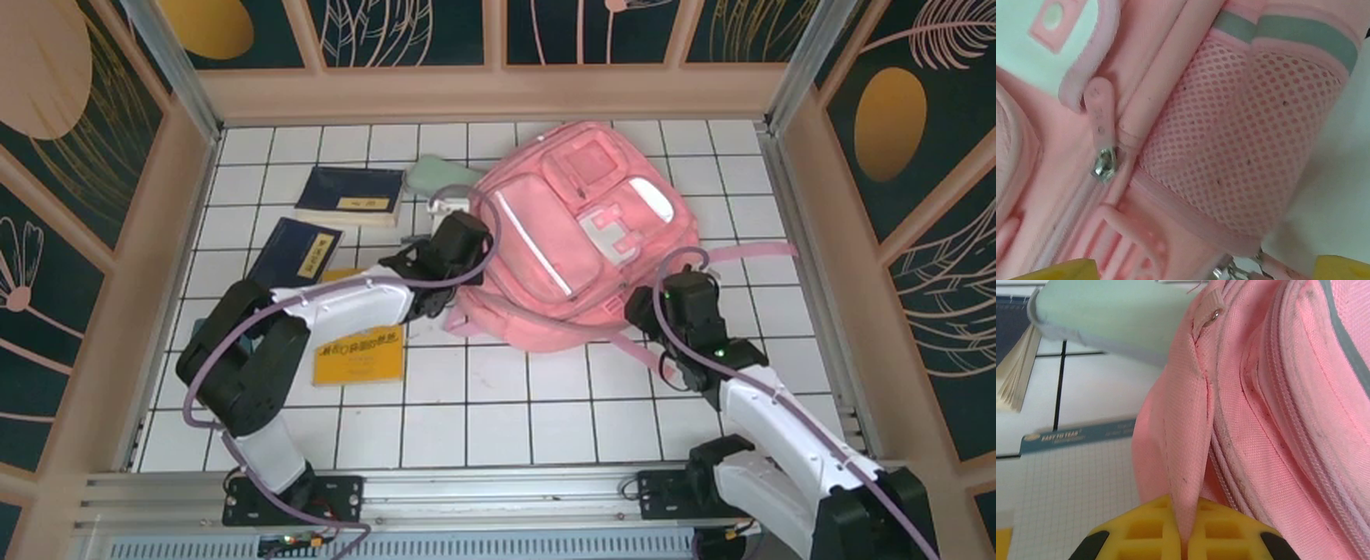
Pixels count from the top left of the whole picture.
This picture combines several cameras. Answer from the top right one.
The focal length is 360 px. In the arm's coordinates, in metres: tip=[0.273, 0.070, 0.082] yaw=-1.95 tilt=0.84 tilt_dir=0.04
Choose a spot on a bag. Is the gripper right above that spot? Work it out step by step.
Bag: at (1180, 105)
Where the gripper would land: (1263, 265)
Offset right in the image ≈ -0.021 m
Offset up in the image ≈ 0.061 m
Image right, in the arm's axes = (cos(yaw), sin(yaw)) = (cos(-1.95), sin(-1.95)) = (-0.370, -0.929)
Image up, in the arm's axes = (-sin(yaw), cos(yaw)) = (0.929, -0.370)
Move = offset right * image right + offset up * image up = -0.021 * (-0.370, -0.929) + 0.061 * (0.929, -0.370) = (0.064, -0.003) m
Goal = tip + move = (0.273, 0.070) + (0.064, -0.003) = (0.337, 0.067) m
Length of the move = sqrt(0.064^2 + (-0.003)^2) = 0.064 m
Lined up (within 0.02 m)? 0.064 >= 0.02, so no
